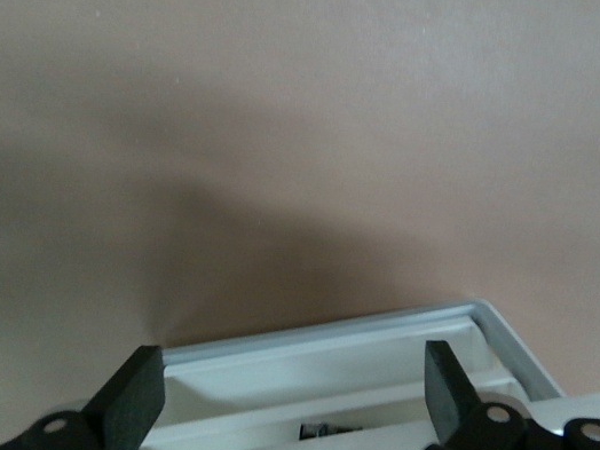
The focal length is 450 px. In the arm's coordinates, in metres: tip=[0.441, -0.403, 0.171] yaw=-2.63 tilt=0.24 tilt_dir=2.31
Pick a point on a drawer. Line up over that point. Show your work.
Drawer: at (355, 358)
Where the gripper would land: (296, 195)
Gap right in the image ≈ 0.041 m
Gap up in the image ≈ -0.127 m
Image right, in the arm's axes = (cos(yaw), sin(yaw)) = (cos(-2.63), sin(-2.63)) = (-0.872, -0.490)
Image up, in the arm's axes = (-sin(yaw), cos(yaw)) = (0.490, -0.872)
Move = gap right * image right + gap up * image up = 0.041 * (-0.872, -0.490) + (-0.127) * (0.490, -0.872) = (-0.098, 0.091) m
Target = tip + move = (0.441, -0.403) + (-0.098, 0.091) = (0.343, -0.312) m
Length of the move = sqrt((-0.098)^2 + 0.091^2) = 0.134 m
Lined up before moving (within 0.02 m)? 0.134 >= 0.02, so no
